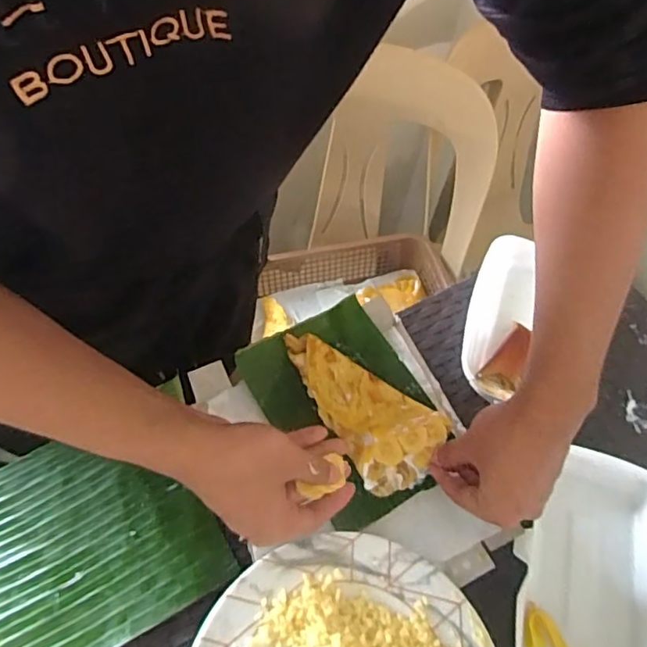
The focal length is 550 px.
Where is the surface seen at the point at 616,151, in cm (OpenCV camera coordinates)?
(16.7, -9.9, 30.1)

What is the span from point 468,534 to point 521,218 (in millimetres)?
734

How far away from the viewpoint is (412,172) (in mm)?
1187

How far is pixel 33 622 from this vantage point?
414mm

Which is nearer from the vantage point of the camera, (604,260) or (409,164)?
(604,260)

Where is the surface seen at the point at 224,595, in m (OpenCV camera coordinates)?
(-0.071, 0.195, 0.416)

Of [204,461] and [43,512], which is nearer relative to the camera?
[204,461]

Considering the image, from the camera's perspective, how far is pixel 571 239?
330 mm

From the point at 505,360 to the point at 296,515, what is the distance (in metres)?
0.256

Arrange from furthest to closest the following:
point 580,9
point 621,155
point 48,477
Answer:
point 48,477 → point 621,155 → point 580,9

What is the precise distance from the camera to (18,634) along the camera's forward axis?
410 millimetres

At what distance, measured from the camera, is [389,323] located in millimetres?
536

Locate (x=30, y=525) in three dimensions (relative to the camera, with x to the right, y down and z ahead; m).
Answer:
(-0.228, 0.154, 0.443)

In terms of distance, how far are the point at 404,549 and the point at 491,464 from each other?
102mm

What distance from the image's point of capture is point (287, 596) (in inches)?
16.59

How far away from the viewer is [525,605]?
42.4 cm

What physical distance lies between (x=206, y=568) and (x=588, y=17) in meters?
0.439

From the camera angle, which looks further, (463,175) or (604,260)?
(463,175)

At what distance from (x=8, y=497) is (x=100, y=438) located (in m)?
0.208

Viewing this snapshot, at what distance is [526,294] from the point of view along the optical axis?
578 mm

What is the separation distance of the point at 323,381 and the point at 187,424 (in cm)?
18.4

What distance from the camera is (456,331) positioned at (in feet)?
1.796

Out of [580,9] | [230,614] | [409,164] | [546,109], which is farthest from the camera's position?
[409,164]
